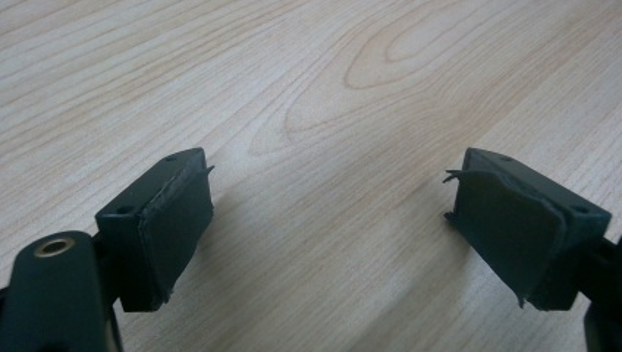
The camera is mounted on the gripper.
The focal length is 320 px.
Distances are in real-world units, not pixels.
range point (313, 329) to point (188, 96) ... 92mm.
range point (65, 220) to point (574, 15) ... 214mm.
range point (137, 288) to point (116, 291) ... 4mm.
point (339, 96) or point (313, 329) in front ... Point (313, 329).
